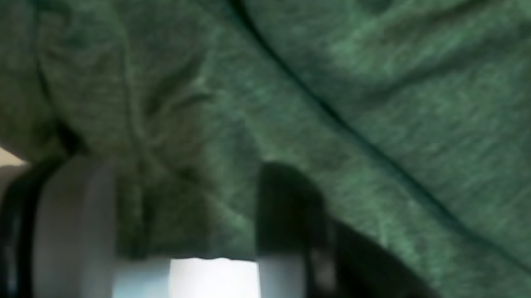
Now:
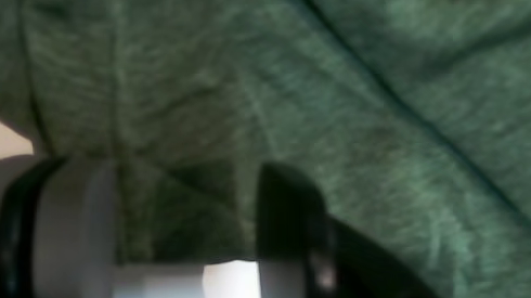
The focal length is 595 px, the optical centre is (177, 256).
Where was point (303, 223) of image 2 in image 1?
on the gripper
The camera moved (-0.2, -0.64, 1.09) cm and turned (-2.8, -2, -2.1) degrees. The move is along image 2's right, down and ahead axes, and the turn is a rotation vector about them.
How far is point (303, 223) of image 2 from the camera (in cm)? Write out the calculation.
In image 1: it moves with the camera, so can't triangulate
Depth by eye ≈ 8.6 cm
